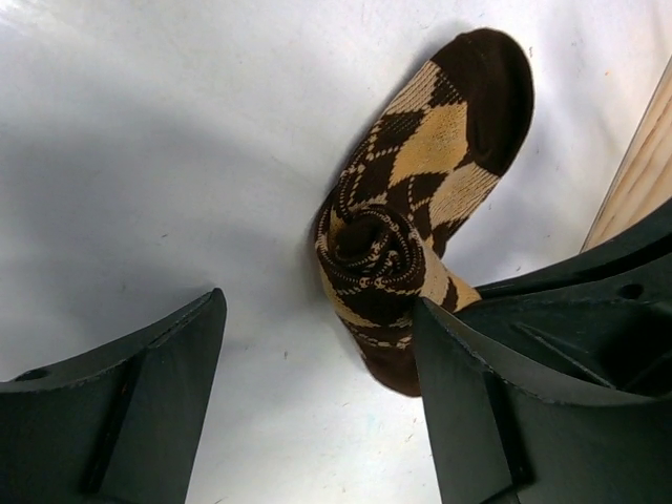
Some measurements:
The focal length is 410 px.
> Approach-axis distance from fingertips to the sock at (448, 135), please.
around 7.7 centimeters
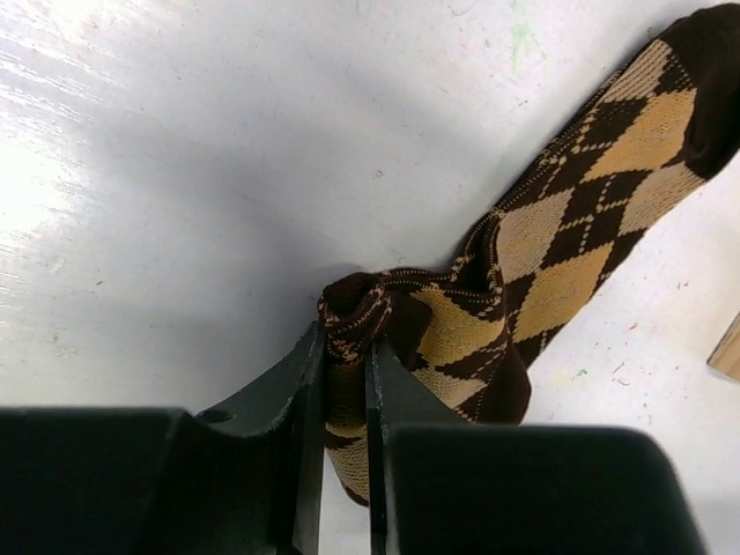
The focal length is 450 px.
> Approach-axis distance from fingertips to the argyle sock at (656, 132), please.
around 7.7 centimeters
